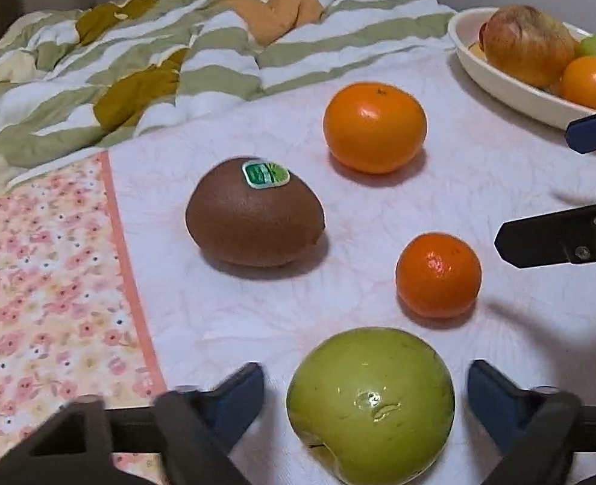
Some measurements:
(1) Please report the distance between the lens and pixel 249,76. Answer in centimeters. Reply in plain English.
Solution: The distance between the lens and pixel 249,76 is 66.4 cm.
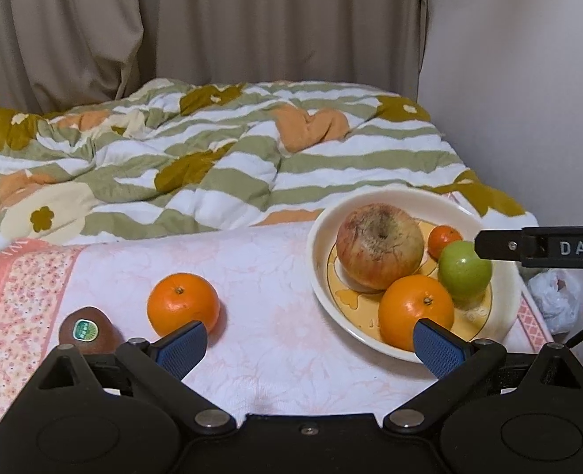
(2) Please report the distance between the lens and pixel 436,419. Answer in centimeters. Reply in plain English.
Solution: The distance between the lens and pixel 436,419 is 5.8 cm.
